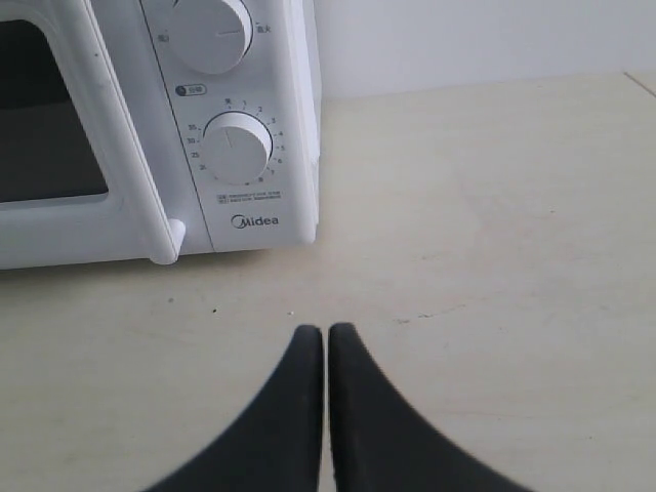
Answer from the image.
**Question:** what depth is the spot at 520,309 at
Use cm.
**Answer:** The spot at 520,309 sits about 34.2cm away.

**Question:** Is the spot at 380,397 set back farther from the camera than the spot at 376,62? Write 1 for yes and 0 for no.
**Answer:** 0

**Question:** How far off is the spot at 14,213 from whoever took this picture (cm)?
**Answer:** Estimated at 39.2cm.

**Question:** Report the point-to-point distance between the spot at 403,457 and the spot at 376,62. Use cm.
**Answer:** 60.9cm

